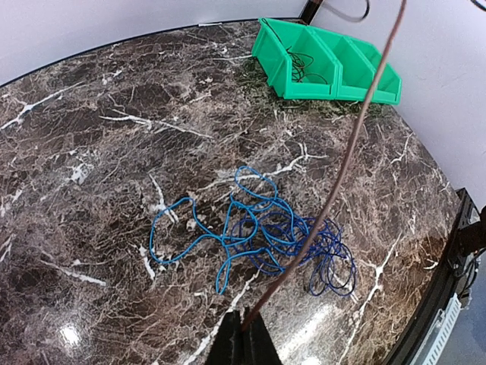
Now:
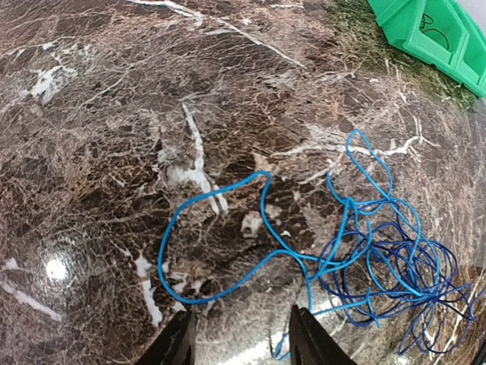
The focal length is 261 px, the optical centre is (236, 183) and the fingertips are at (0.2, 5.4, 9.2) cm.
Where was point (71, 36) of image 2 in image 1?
[84, 145]
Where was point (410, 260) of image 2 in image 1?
[291, 232]
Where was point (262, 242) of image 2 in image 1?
[198, 233]
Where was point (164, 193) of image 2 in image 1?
[147, 217]
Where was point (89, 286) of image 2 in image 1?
[118, 264]
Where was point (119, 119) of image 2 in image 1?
[120, 187]
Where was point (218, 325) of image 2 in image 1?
[183, 276]
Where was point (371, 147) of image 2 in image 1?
[260, 173]
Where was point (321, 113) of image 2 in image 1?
[224, 162]
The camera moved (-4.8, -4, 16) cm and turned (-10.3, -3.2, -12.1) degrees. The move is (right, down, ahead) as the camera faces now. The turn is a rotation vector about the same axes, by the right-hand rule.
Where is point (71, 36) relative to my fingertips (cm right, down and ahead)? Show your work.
Same point in image 1: (84, 145)
Lens distortion: too large to triangulate
Estimated depth ≈ 13.9 cm
Right of the camera ≈ -11.7 cm
Down from the camera ≈ -10.5 cm
Offset = (right, down, depth) - fingertips = (-11.7, -10.5, 13.9) - (0.2, 5.4, 9.2) = (-11.9, -15.9, 4.7) cm
Is that point where the fingertips would close? no
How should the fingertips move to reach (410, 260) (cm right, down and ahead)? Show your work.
Same point in image 1: (291, 232)
Lens distortion: too large to triangulate
Estimated depth ≈ 15.5 cm
Right of the camera ≈ 12.6 cm
Down from the camera ≈ 5.6 cm
Offset = (right, down, depth) - fingertips = (12.6, 5.6, 15.5) - (0.2, 5.4, 9.2) = (12.4, 0.2, 6.3) cm
Is that point where the fingertips would close? no
